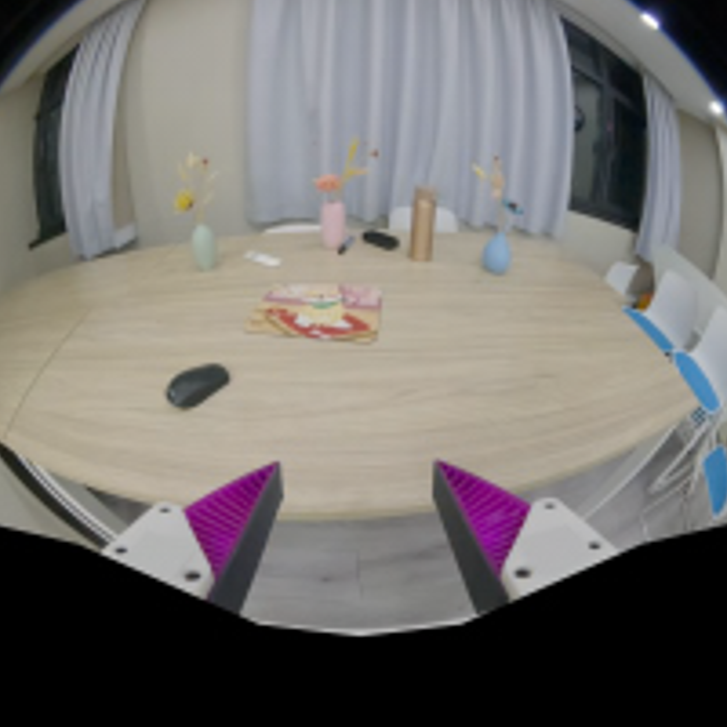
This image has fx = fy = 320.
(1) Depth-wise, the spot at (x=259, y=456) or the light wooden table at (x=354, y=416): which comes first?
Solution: the spot at (x=259, y=456)
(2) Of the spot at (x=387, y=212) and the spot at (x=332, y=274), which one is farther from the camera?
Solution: the spot at (x=387, y=212)
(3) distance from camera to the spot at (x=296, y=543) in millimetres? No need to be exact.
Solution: 987mm
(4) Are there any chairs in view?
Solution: Yes, there are chairs around the table.
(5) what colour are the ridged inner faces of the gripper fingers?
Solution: They're purple-magenta.
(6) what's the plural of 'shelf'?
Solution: The plural of 'shelf' is 'shelves'.
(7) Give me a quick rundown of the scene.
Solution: A gripper faces a big wooden table in a room with curtained windows. On the table are a computer mouse, some colourful printed material, a tall cylinder and a few vases with flowers. Chairs are lined up off to the right.
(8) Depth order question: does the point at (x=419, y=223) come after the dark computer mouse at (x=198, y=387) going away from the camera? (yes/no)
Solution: yes
